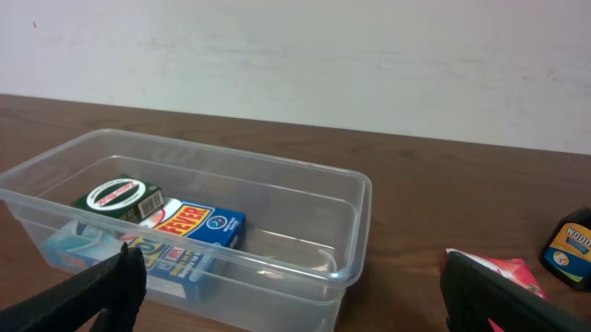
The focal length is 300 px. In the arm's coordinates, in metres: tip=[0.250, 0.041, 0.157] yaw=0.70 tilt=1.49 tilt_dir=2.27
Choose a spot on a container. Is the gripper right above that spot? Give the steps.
Container: pixel (275, 290)
Where the gripper would land: below the image
Offset right in the image ~ -0.014 m
Offset up in the image ~ 0.070 m
Image right, in the arm's axes = (cos(yaw), sin(yaw)) = (cos(0.70), sin(0.70)) = (0.765, 0.644)
Image up, in the arm's axes = (-sin(yaw), cos(yaw)) = (-0.644, 0.765)
Move = offset right * image right + offset up * image up = -0.014 * (0.765, 0.644) + 0.070 * (-0.644, 0.765) = (-0.056, 0.045) m
Target = tip + move = (0.250, 0.041) + (-0.056, 0.045) = (0.194, 0.086) m
Distance to move = sqrt((-0.056)**2 + 0.045**2) = 0.072 m
Lined up (within 0.02 m)? 0.072 >= 0.02, so no
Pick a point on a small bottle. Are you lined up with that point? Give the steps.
Small bottle: pixel (565, 257)
Where the gripper would land: below the image
Offset right in the image ~ 0.268 m
Offset up in the image ~ 0.151 m
Image right, in the arm's axes = (cos(yaw), sin(yaw)) = (cos(0.70), sin(0.70)) = (0.765, 0.644)
Image up, in the arm's axes = (-sin(yaw), cos(yaw)) = (-0.644, 0.765)
Move = offset right * image right + offset up * image up = 0.268 * (0.765, 0.644) + 0.151 * (-0.644, 0.765) = (0.108, 0.288) m
Target = tip + move = (0.250, 0.041) + (0.108, 0.288) = (0.358, 0.329) m
Distance to move = sqrt(0.108**2 + 0.288**2) = 0.308 m
Lined up (within 0.02 m)? 0.308 >= 0.02, so no
